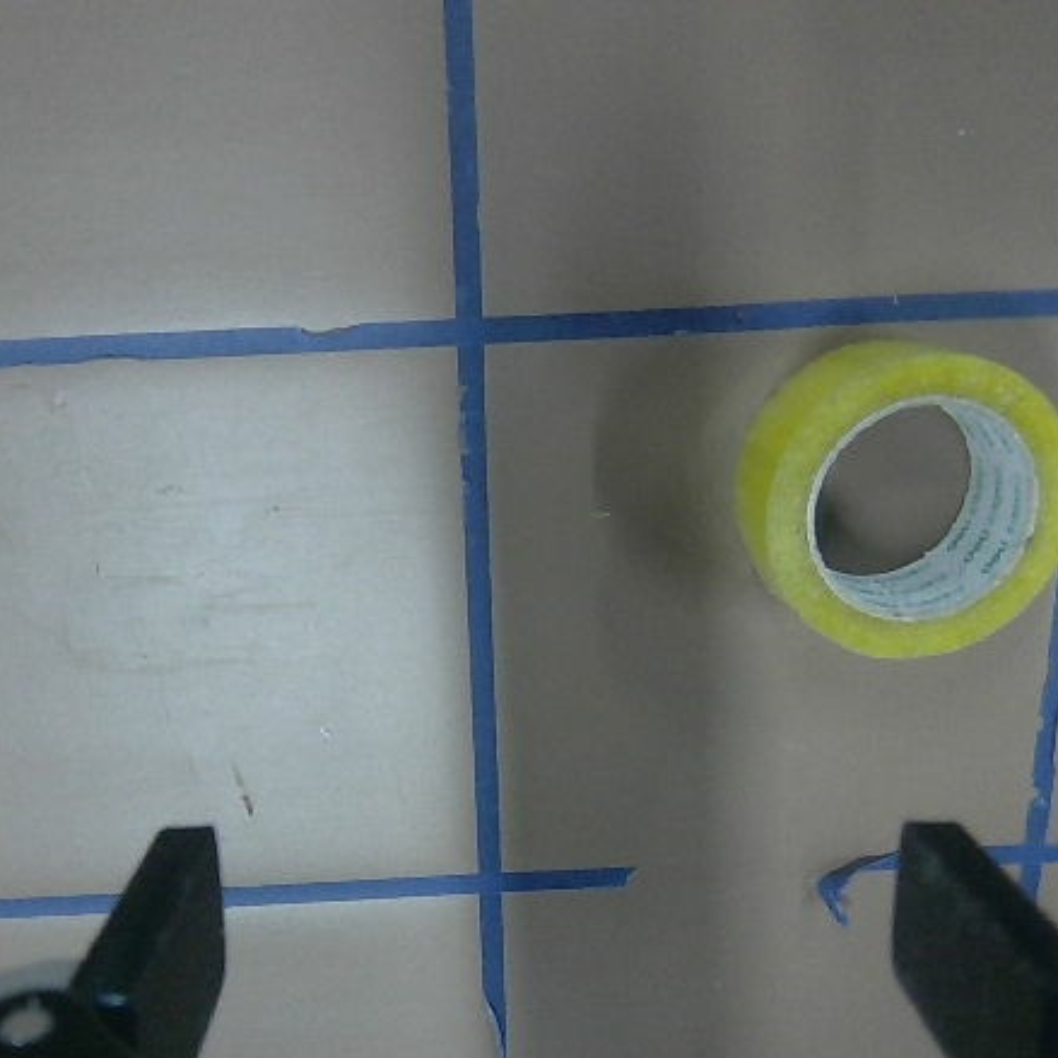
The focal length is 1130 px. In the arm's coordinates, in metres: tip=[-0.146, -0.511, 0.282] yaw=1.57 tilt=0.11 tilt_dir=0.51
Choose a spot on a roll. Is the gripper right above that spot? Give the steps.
Roll: at (998, 555)
Going straight down, the gripper lands at: (481, 454)
Error right in the image ≈ 0.190 m
Error up in the image ≈ -0.036 m
Image right, in the arm's axes = (cos(yaw), sin(yaw)) = (cos(1.57), sin(1.57)) = (0.001, 1.000)
Image up, in the arm's axes = (-sin(yaw), cos(yaw)) = (-1.000, 0.001)
Move = error right × image right + error up × image up = 0.190 × (0.001, 1.000) + (-0.036) × (-1.000, 0.001) = (0.036, 0.190) m
Goal = tip + move = (-0.146, -0.511) + (0.036, 0.190) = (-0.110, -0.321) m
Length of the move = √(0.036² + 0.190²) = 0.193 m
Lined up (within 0.02 m)? 0.193 ≥ 0.02, so no
